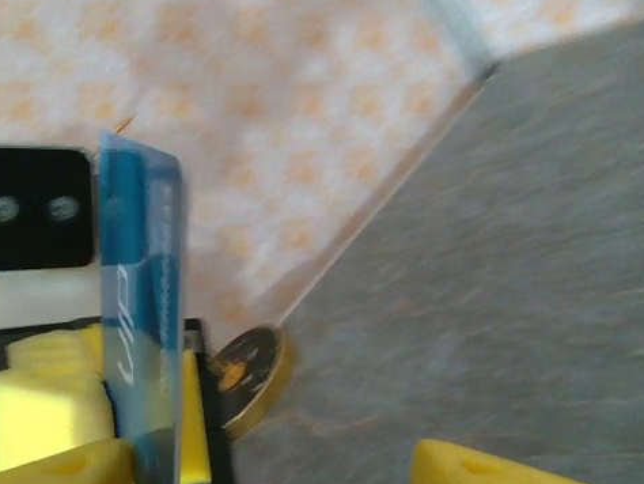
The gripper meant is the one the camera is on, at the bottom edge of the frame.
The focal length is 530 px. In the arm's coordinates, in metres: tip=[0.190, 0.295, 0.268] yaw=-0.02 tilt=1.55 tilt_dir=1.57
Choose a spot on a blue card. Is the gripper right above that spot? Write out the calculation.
Blue card: at (143, 339)
Where the gripper would land: (276, 466)
Error right in the image ~ 0.002 m
Error up in the image ~ -0.001 m
Image right, in the arm's axes = (cos(yaw), sin(yaw)) = (cos(-0.02), sin(-0.02)) = (1.000, -0.020)
Image up, in the arm's axes = (-sin(yaw), cos(yaw)) = (0.020, 1.000)
Move = error right * image right + error up * image up = 0.002 * (1.000, -0.020) + (-0.001) * (0.020, 1.000) = (0.002, -0.001) m
Goal = tip + move = (0.190, 0.295) + (0.002, -0.001) = (0.192, 0.294) m
Distance to move = sqrt(0.002**2 + (-0.001)**2) = 0.002 m
Lined up (within 0.02 m)? 0.002 < 0.02, so yes
